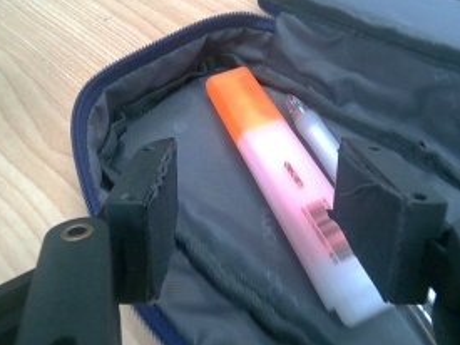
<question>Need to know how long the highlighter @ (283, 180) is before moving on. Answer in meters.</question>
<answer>0.120m</answer>
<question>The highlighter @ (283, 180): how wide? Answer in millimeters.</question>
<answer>24mm</answer>
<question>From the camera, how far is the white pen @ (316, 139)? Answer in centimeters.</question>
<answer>16.1cm</answer>
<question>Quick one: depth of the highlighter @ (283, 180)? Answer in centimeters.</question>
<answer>14.3cm</answer>
